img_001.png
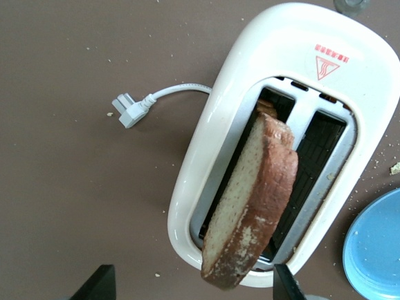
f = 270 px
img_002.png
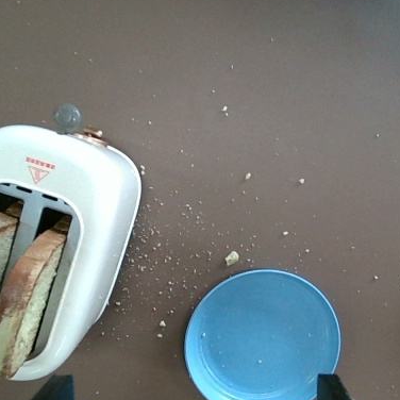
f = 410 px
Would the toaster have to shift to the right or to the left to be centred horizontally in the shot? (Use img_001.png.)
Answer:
Left.
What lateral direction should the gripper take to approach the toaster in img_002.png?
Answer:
Left.
